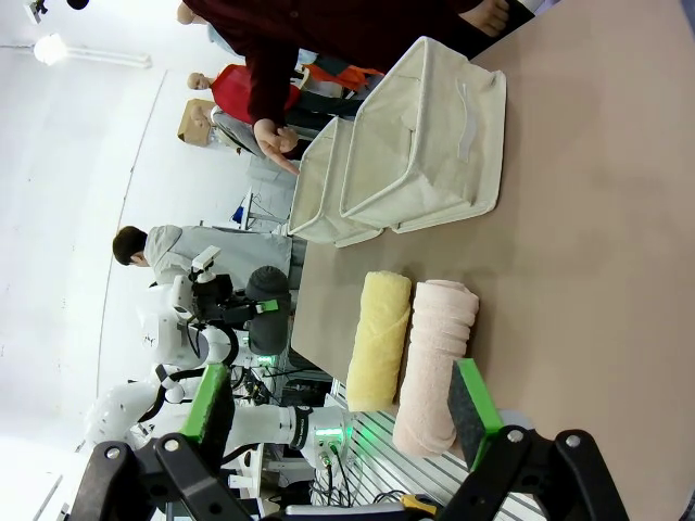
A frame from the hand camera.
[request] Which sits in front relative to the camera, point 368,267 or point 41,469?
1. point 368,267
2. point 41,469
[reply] 1
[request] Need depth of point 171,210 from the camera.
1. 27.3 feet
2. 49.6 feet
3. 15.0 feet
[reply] 3
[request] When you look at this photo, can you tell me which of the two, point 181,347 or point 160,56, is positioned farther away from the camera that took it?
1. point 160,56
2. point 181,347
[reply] 1
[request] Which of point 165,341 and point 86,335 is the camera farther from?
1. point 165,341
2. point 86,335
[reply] 2
